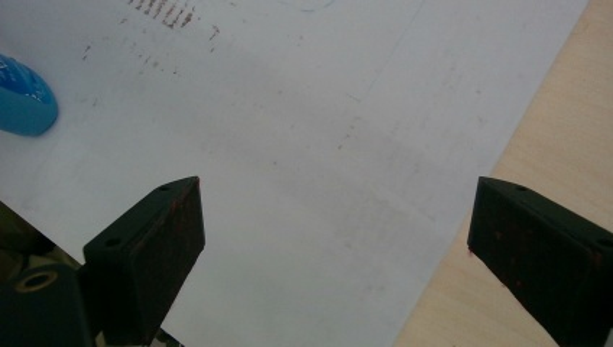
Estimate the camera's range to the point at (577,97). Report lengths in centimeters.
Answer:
The camera is 24.3 cm from the point at (577,97).
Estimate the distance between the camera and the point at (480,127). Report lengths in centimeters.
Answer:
I'd estimate 24.4 cm.
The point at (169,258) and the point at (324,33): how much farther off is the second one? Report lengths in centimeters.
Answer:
Just about 19.3 cm.
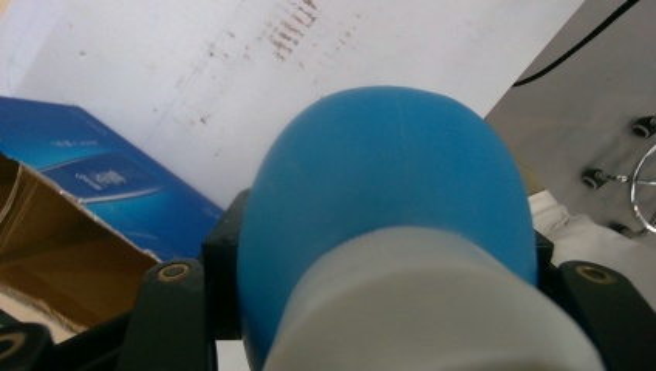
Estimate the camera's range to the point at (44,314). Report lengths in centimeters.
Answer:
The camera is 26.8 cm from the point at (44,314).
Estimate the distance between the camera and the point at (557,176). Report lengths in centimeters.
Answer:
I'd estimate 105.7 cm.
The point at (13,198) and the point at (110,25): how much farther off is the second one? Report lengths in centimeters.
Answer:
Just about 13.6 cm.
